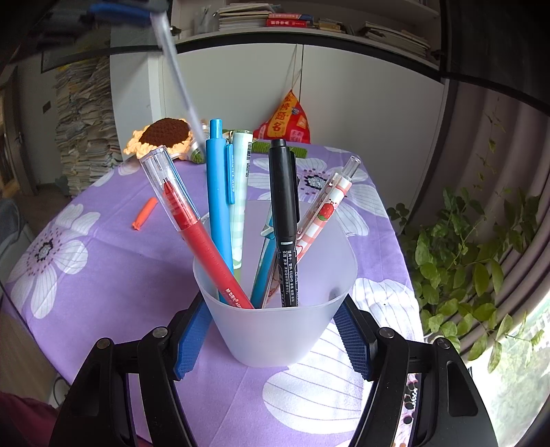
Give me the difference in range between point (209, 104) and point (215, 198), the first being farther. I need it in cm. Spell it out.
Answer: Fifty-three centimetres
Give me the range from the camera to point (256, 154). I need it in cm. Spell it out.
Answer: Forty-two centimetres
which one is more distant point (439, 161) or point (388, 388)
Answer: Point (439, 161)
